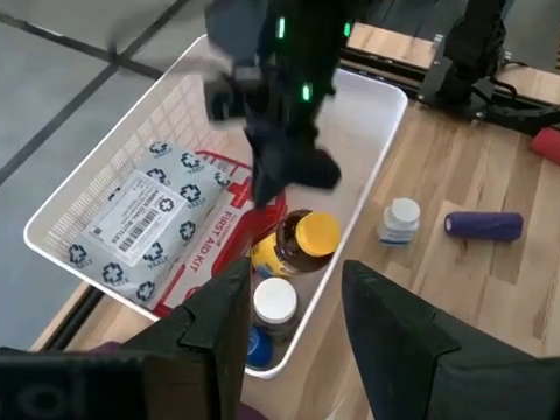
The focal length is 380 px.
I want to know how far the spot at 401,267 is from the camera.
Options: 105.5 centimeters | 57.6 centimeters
57.6 centimeters
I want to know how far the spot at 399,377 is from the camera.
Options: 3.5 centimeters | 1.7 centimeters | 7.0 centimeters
7.0 centimeters
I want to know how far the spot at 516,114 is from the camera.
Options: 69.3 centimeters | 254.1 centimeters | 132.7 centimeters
69.3 centimeters
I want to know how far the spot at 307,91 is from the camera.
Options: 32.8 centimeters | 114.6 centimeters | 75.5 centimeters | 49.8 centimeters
32.8 centimeters
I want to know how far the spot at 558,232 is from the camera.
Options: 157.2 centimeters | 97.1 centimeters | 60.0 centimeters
60.0 centimeters
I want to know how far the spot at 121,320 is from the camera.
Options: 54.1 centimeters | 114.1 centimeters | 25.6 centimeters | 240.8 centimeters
54.1 centimeters
